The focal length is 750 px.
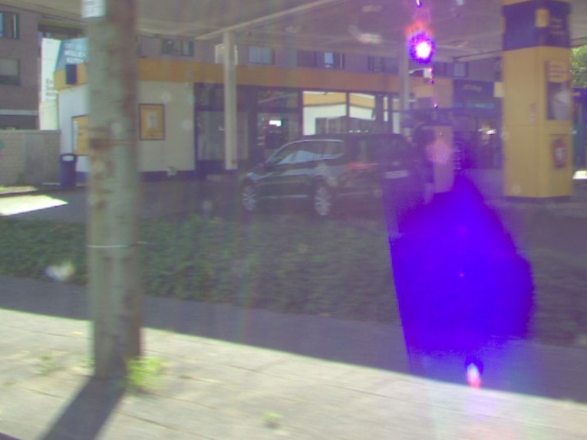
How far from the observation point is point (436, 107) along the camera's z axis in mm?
14962

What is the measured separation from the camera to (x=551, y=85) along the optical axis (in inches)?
482

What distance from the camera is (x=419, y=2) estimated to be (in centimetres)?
1865

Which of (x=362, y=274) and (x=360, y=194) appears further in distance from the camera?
(x=360, y=194)

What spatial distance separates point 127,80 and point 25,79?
169 ft

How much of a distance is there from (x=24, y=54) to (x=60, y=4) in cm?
3503

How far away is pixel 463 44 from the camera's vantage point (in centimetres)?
2620

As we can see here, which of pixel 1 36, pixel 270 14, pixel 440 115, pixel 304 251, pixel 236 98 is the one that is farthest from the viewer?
pixel 1 36

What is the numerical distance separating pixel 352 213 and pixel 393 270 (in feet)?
26.9

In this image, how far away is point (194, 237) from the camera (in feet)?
29.1

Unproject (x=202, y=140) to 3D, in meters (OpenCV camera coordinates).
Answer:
(-2.74, -2.41, 24.32)

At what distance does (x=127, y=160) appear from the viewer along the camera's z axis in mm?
5128

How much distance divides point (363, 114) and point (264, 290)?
26.2 m

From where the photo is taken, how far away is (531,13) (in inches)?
483

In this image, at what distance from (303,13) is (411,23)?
398cm

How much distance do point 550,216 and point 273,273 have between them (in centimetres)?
634

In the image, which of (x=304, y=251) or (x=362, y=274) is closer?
(x=362, y=274)

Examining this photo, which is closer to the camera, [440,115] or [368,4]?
[440,115]

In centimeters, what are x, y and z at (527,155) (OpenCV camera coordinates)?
(404, -104, 1253)

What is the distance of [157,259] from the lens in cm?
845

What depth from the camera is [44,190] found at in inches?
871

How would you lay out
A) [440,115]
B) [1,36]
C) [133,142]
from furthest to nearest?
[1,36], [440,115], [133,142]

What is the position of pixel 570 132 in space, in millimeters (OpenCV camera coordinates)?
(4866, -1467, 12626)
